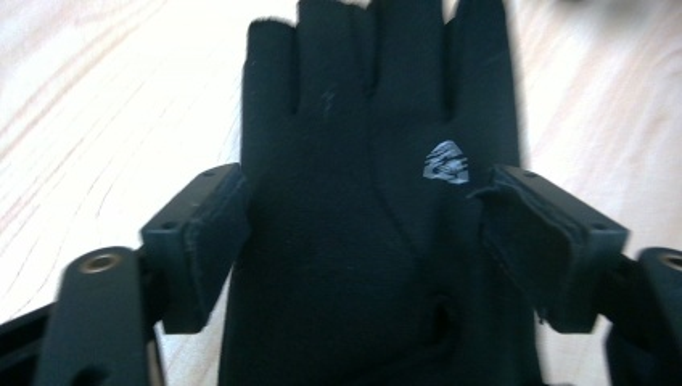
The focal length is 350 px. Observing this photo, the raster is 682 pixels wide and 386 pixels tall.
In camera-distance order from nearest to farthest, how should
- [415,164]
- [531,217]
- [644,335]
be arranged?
[644,335]
[531,217]
[415,164]

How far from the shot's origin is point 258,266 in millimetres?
108

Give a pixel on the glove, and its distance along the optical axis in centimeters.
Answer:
(361, 185), 12.3 centimeters

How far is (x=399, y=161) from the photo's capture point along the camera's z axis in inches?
5.02

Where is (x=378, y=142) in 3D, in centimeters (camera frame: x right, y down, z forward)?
(1.5, -1.9, 13.1)

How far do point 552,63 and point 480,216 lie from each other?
9.5cm

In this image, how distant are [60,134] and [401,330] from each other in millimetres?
148

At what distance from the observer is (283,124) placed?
0.432ft

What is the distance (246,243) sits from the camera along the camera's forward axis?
0.111 meters

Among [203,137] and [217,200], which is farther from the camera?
[203,137]

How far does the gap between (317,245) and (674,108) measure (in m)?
0.173

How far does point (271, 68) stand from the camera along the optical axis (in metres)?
0.143

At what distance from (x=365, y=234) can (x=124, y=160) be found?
0.322 ft

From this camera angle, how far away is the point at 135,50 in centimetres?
15.1

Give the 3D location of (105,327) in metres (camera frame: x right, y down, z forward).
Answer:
(-0.037, 0.021, 0.054)

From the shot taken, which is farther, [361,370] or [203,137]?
[203,137]

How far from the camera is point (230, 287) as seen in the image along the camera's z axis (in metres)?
0.106

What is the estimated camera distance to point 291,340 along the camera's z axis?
0.330 feet
